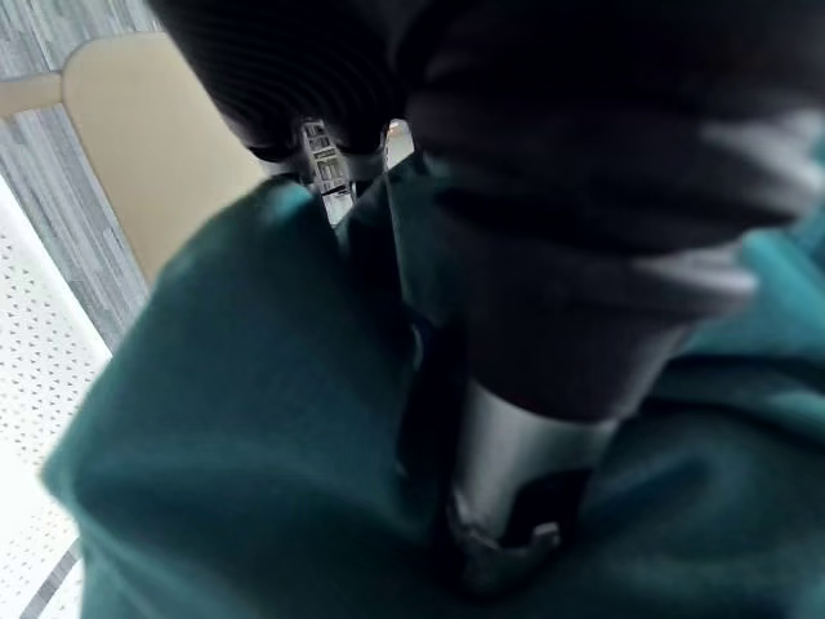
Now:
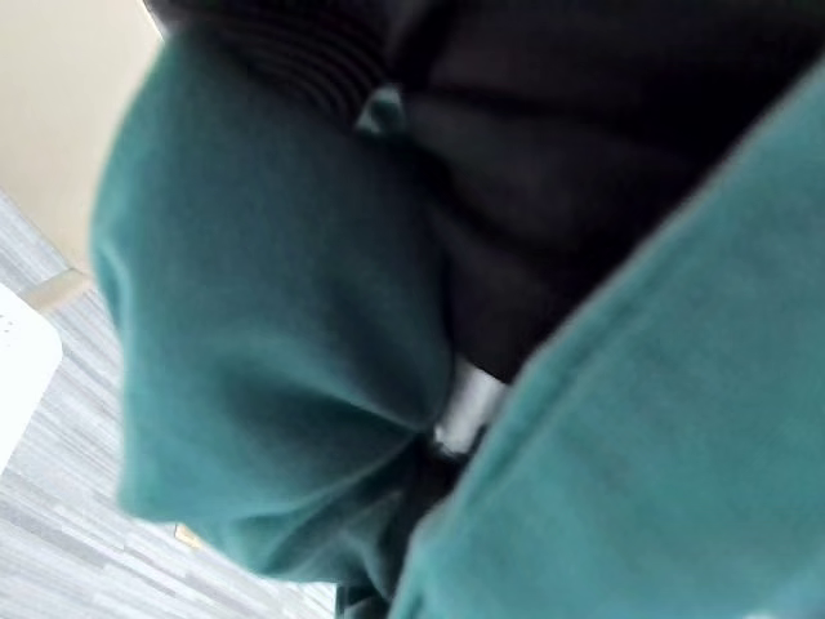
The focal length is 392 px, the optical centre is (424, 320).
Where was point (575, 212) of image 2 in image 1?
moved
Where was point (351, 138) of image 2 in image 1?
moved
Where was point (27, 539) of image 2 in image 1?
out of view
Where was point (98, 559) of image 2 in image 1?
out of view
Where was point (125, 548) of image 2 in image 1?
out of view
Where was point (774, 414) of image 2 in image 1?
out of view
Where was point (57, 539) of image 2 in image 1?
out of view
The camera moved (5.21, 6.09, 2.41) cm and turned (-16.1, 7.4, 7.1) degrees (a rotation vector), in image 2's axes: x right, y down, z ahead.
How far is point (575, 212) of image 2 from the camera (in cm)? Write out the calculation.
Match in image 1: it moved, so can't triangulate
Depth by eye ≈ 4.9 cm
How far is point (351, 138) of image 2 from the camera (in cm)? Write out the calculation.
Match in image 1: it moved, so can't triangulate
Depth by eye ≈ 5.3 cm
